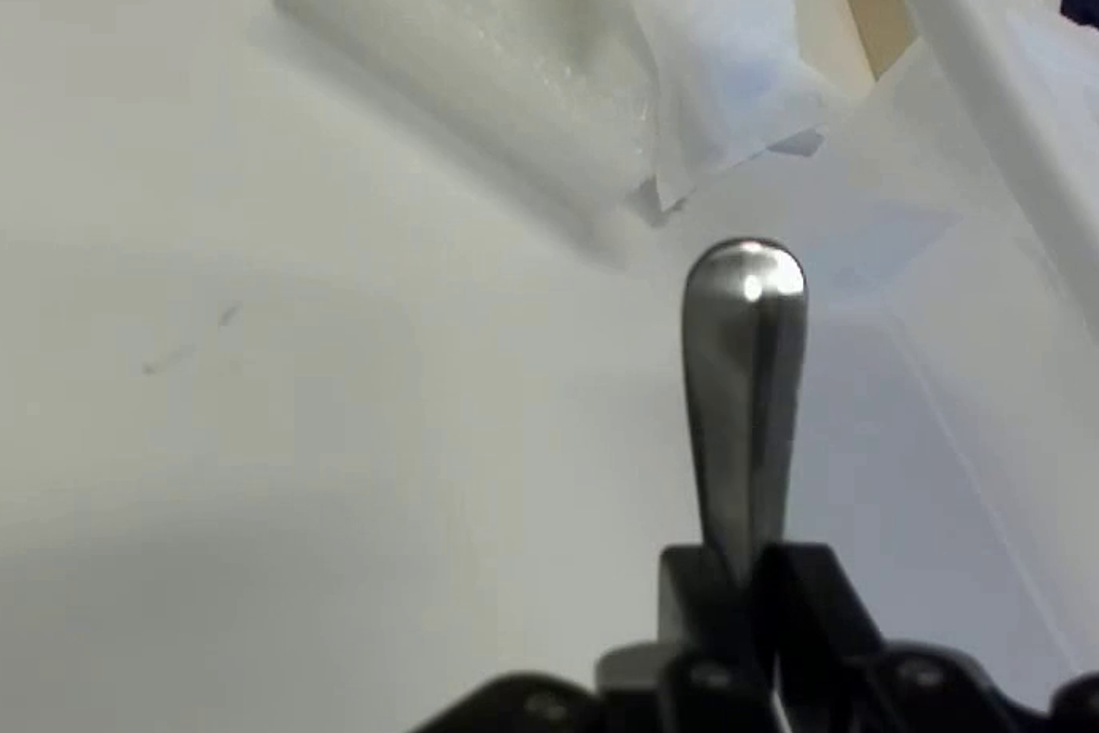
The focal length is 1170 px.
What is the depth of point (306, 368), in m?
0.256
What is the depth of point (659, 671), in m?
0.131
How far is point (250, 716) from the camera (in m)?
0.207
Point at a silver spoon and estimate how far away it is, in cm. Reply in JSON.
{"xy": [746, 398], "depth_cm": 16.9}
